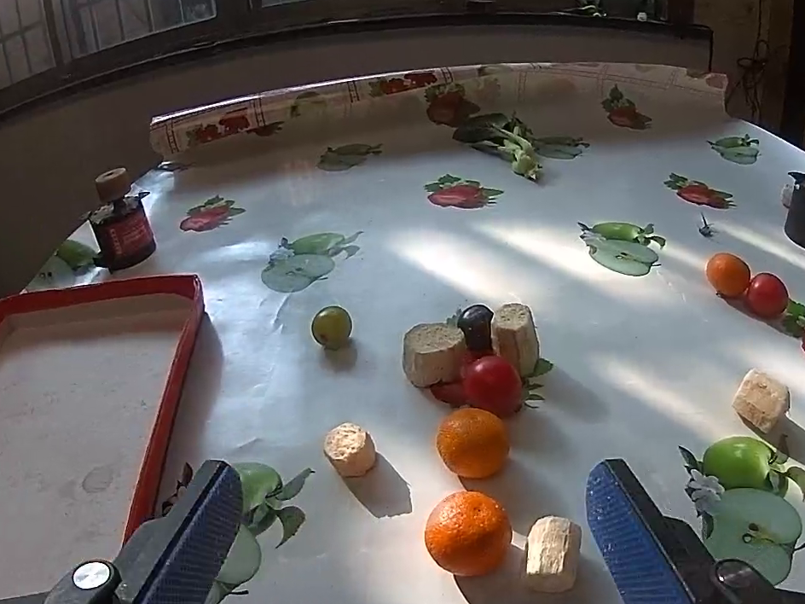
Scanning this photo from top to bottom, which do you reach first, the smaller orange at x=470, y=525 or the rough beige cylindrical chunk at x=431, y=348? the rough beige cylindrical chunk
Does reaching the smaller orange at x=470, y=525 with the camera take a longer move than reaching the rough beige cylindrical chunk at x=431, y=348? no
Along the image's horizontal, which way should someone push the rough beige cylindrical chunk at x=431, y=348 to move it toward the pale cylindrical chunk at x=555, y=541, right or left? right
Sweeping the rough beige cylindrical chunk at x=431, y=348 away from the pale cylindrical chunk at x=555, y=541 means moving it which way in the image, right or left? left
